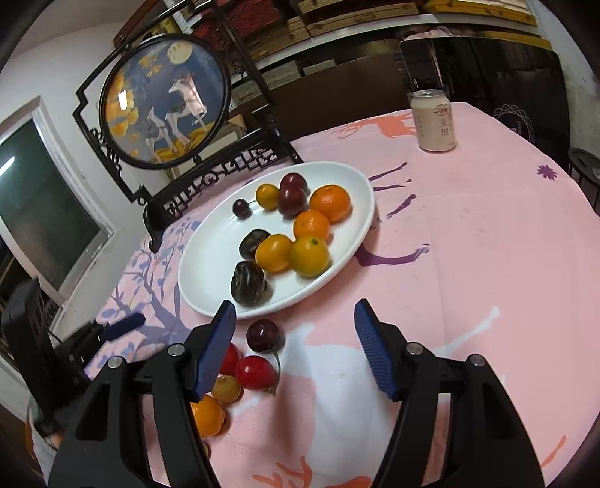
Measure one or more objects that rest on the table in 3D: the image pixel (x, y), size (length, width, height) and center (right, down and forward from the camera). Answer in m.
red cherry: [252, 372]; [0.025, 0.023, 0.026]; [-0.030, 0.099, 0.152] m

